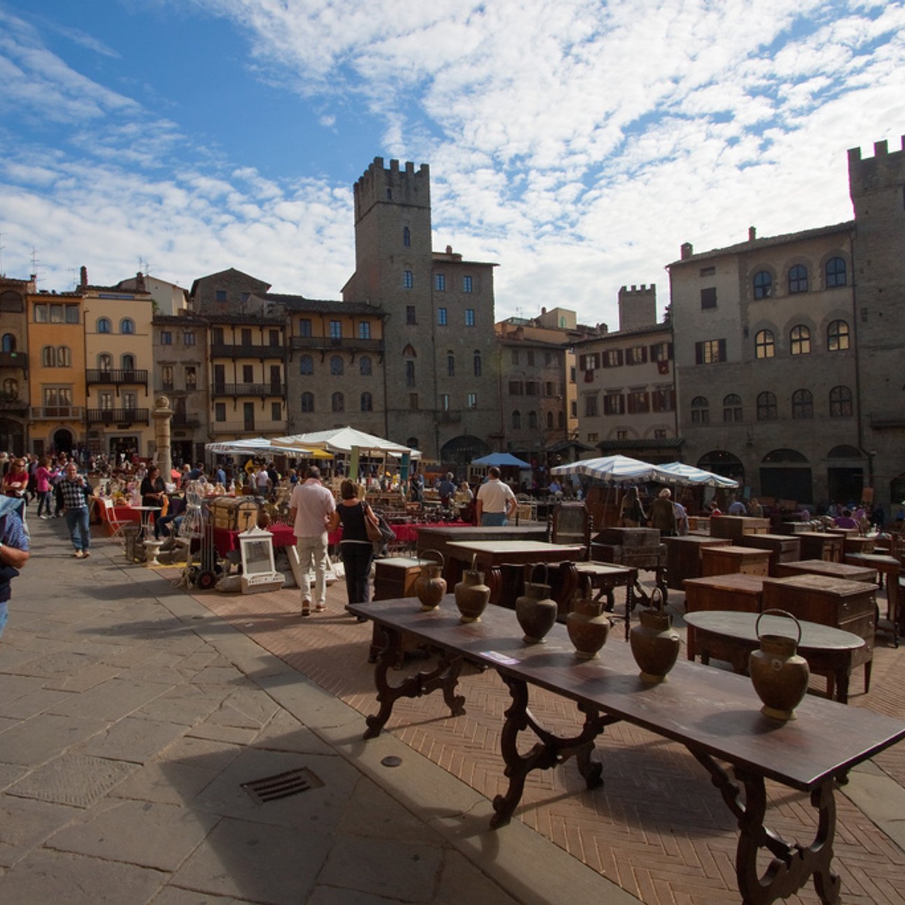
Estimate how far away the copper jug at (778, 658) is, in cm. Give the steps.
Endpoints: (766, 610), (789, 719)
True size ≈ 39.5 cm
Apparent size = sqrt((789 - 766)^2 + (719 - 610)^2) = 111 px
Focal length ≈ 730 px
Depth = focal length * true size / apparent size = 730 * 39.5 / 111 = 259.8 cm
